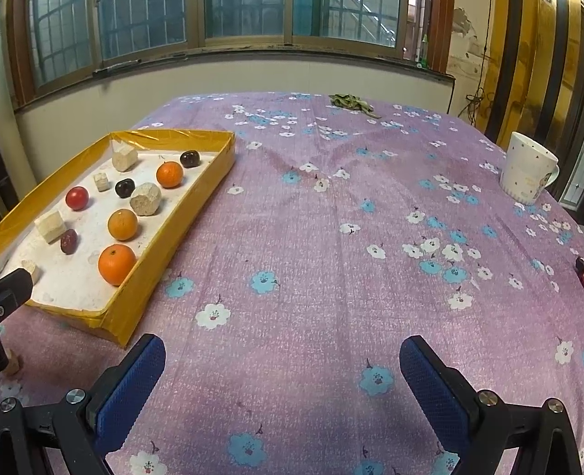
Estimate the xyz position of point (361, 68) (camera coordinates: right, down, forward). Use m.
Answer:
(0.353, -0.851, 1.208)

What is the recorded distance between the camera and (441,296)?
217 mm

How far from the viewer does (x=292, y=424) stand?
0.14 m

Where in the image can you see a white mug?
(528, 173)

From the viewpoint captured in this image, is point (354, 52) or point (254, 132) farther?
point (354, 52)

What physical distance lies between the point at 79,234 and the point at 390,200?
363 mm

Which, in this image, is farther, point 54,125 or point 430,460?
point 54,125

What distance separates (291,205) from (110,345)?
22.5cm

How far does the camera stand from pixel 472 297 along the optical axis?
0.703 feet

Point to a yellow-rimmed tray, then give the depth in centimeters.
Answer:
(172, 247), 22.7 centimeters

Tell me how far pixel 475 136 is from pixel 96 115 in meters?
1.79

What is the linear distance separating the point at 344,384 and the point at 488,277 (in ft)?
0.63

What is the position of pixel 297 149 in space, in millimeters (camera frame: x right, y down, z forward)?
(10, -136, 421)

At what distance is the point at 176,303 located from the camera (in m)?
0.20

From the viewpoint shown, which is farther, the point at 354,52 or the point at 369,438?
the point at 354,52

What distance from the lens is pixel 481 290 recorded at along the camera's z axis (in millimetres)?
222

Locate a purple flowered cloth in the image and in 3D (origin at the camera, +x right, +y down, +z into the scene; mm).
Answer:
[328, 269], at (30, 27, 236)

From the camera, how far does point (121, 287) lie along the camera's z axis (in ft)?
0.52

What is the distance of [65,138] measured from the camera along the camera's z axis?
1.28 m

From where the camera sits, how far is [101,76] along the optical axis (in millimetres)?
1082
